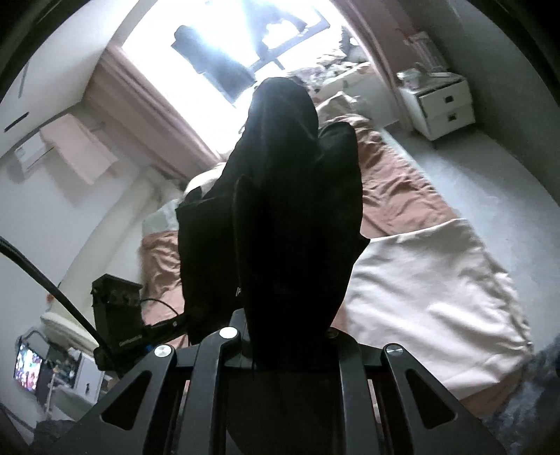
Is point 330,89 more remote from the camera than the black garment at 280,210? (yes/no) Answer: yes
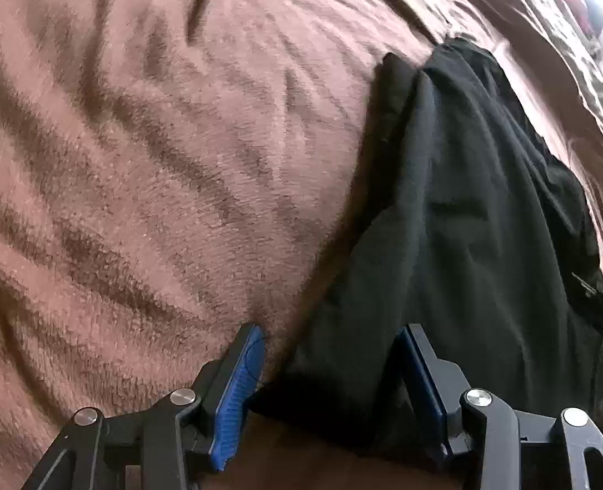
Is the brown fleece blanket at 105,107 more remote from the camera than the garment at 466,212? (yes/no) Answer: no
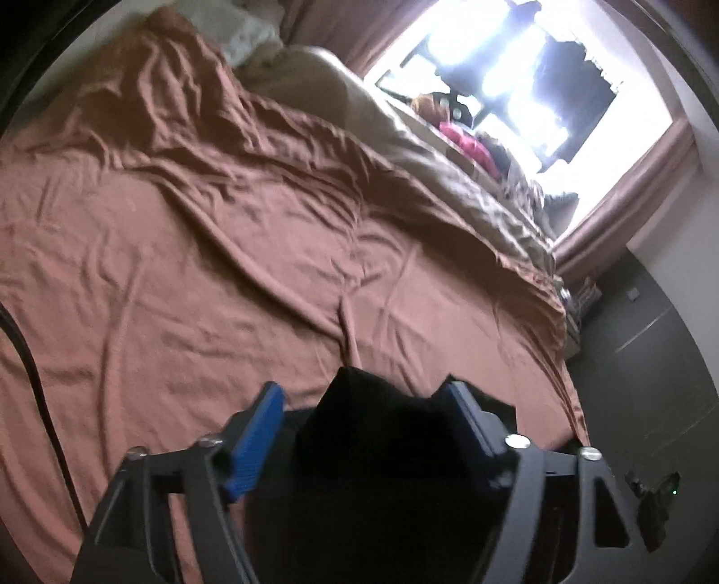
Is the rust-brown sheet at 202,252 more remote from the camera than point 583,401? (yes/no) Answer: no
